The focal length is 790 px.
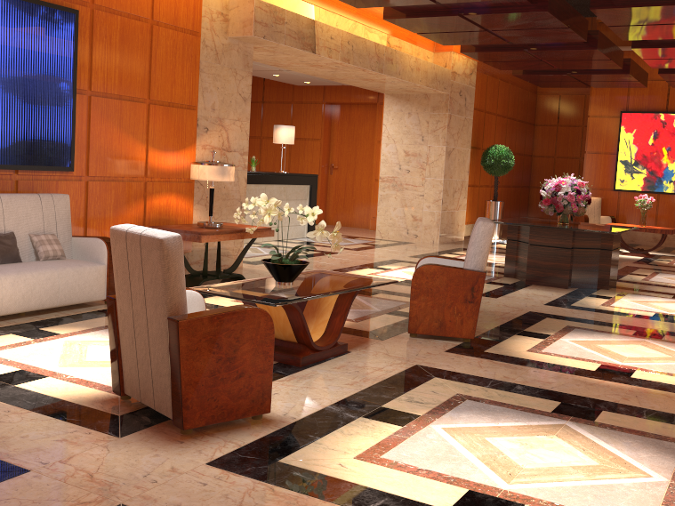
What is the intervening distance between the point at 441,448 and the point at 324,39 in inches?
294

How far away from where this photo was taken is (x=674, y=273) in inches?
474

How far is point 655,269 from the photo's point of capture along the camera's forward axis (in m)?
12.4

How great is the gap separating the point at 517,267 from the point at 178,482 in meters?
7.68

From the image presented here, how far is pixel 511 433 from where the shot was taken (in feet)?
13.5

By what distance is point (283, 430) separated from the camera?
12.8 ft

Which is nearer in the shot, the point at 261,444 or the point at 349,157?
the point at 261,444

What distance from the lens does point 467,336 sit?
6178 mm

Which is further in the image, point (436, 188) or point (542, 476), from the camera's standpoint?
point (436, 188)

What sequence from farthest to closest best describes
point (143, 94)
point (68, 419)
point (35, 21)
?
point (143, 94) > point (35, 21) > point (68, 419)

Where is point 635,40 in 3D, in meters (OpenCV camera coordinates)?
(4.36, -3.11, 11.58)

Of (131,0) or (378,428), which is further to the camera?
(131,0)

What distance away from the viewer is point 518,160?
64.0 feet

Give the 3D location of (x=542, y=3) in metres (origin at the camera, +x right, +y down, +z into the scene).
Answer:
(2.43, -2.97, 9.35)

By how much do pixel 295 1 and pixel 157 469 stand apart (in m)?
8.06

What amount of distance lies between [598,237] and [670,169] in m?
8.24

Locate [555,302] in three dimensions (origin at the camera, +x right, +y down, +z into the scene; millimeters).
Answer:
(2326, 530, 8499)

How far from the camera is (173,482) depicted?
321cm

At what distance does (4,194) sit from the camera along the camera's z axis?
6.33 meters

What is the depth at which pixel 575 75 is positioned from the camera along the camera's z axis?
1487cm

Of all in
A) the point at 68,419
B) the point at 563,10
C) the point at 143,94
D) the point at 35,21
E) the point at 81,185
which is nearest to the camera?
the point at 68,419

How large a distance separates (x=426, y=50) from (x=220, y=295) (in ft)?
33.6

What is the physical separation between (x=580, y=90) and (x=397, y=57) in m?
9.25
